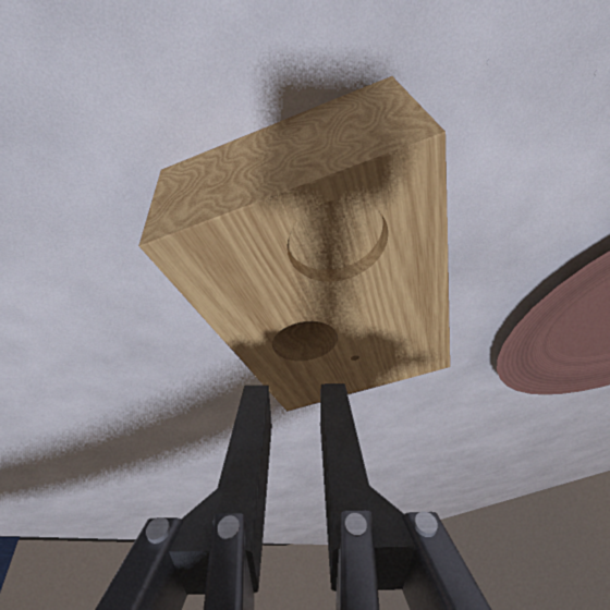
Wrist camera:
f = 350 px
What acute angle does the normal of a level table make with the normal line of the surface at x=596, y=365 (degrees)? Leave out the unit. 18
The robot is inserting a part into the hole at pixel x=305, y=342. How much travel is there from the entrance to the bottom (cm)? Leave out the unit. 2.2
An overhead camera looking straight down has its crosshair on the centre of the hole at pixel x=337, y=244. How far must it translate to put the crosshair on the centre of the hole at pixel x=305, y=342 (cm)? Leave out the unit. 5.7
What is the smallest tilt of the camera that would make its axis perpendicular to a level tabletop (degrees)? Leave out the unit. 48
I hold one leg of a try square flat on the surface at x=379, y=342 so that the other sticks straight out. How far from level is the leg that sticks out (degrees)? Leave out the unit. 90
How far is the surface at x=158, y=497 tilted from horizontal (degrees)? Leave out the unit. 0
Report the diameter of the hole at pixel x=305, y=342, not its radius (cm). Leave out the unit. 3.1
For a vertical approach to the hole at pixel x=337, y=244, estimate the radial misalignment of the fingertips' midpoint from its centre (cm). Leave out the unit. 4.1
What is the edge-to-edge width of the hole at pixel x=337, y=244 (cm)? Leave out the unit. 3.6
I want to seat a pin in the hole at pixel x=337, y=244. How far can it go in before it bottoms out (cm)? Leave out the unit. 0.7
